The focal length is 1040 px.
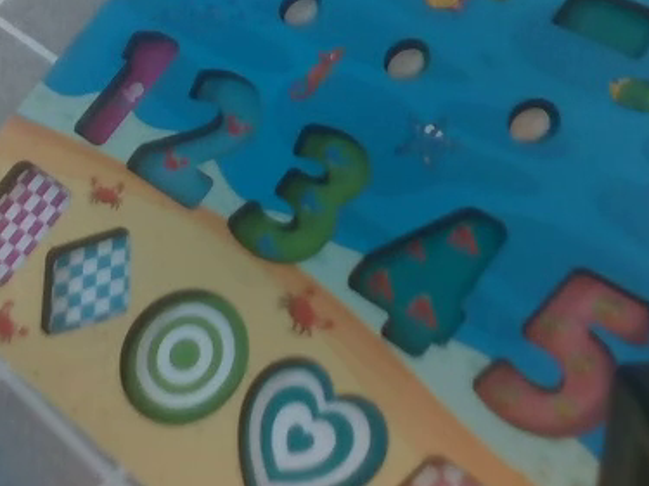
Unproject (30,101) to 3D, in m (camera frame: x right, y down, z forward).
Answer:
(-0.089, -0.043, 0.313)

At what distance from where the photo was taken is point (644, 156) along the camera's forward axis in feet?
0.820

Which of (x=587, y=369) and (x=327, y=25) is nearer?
(x=587, y=369)

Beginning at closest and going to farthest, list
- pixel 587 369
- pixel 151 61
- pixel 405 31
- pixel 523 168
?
1. pixel 587 369
2. pixel 523 168
3. pixel 405 31
4. pixel 151 61

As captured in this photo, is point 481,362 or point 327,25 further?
point 327,25

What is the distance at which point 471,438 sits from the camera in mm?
236

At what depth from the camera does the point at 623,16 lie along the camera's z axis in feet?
0.875

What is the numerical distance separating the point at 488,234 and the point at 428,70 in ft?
0.166

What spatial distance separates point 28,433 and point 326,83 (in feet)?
0.401

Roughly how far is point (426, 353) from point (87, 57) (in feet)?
0.469

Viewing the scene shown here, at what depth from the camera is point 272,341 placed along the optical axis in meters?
0.260

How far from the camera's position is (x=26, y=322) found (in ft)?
0.929

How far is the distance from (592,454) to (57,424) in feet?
0.438

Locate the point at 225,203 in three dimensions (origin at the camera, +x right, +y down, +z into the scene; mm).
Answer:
(-27, -11, 280)

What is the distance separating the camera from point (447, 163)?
0.264 meters

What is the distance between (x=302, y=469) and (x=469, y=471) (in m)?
0.039

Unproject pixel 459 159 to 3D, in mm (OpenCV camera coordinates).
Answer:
(34, -21, 263)

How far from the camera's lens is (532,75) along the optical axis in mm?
267

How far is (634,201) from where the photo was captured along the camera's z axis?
0.808 ft

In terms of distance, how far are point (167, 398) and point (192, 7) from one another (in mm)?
120

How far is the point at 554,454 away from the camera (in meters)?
0.229

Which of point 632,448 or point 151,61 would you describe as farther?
point 151,61

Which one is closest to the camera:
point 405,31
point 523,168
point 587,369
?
point 587,369
